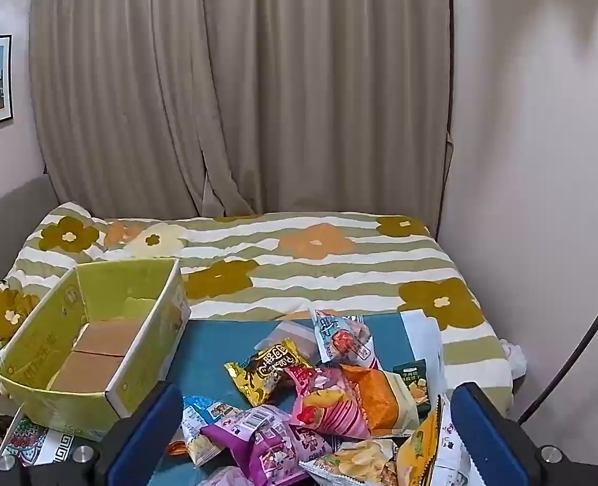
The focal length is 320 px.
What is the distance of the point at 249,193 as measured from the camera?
5.081 ft

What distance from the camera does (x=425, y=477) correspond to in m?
0.192

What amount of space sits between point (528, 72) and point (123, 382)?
1208 millimetres

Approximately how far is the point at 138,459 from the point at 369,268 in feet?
3.382

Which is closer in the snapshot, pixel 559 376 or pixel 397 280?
pixel 559 376

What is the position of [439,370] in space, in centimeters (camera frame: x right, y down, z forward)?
(19.5, 17.1, 38.4)

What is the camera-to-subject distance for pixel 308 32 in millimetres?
1198

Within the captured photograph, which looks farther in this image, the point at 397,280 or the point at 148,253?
the point at 148,253

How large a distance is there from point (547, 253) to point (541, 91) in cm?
48.3

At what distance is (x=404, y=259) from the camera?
1097mm

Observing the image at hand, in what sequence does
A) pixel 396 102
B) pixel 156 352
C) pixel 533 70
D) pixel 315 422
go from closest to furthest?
pixel 315 422 → pixel 156 352 → pixel 533 70 → pixel 396 102

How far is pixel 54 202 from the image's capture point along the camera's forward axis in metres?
1.391

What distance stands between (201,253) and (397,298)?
755 mm

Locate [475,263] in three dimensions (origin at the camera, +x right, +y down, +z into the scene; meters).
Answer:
(0.697, 0.060, 1.131)

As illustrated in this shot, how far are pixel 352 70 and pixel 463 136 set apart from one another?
0.572 meters

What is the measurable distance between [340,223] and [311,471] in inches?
46.00

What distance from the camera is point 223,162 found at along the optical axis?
1426 mm

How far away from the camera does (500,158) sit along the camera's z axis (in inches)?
36.72

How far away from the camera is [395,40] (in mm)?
1211

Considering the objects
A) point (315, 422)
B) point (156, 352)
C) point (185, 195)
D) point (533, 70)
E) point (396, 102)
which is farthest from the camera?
point (185, 195)

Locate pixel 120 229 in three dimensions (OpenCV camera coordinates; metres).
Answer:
(-0.863, -0.094, 1.381)

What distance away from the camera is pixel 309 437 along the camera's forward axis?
0.297 meters

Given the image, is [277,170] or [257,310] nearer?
[257,310]
